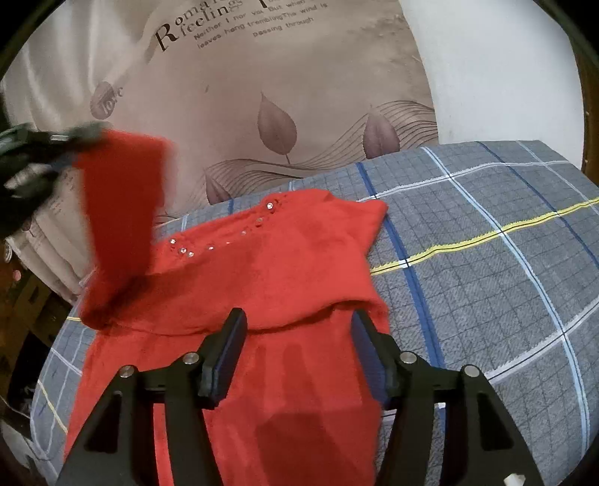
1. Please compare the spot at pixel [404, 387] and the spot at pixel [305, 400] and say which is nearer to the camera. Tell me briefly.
The spot at pixel [404, 387] is nearer.
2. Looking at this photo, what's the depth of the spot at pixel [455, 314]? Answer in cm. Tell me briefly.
Maybe 12.3 cm.
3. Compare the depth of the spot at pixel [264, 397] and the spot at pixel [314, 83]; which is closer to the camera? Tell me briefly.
The spot at pixel [264, 397] is closer to the camera.
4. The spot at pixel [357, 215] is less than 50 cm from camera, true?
Yes
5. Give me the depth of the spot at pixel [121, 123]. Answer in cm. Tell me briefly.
Looks like 27.3 cm.
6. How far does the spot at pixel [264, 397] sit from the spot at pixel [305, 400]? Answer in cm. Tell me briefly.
That's roughly 2.8 cm.
